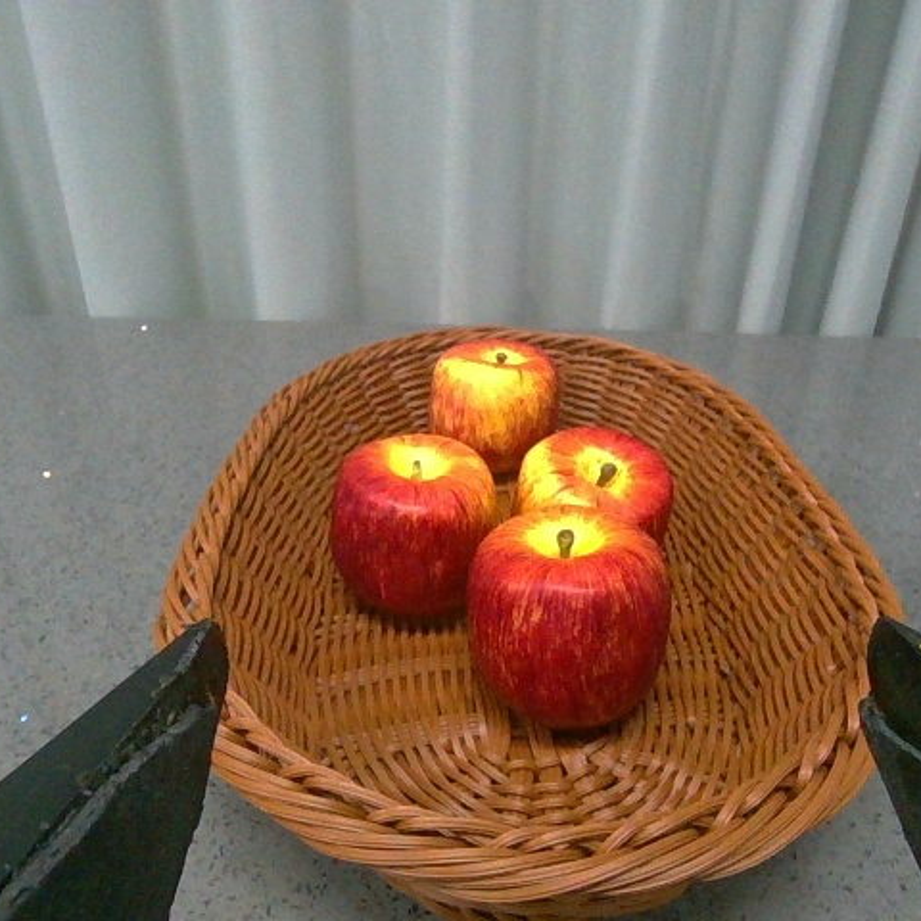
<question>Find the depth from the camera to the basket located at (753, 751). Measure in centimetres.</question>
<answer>24.8 cm</answer>
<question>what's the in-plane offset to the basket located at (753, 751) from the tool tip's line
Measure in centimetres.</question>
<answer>Right 8.5 cm and down 13.3 cm</answer>
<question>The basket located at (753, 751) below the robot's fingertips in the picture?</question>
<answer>Yes</answer>
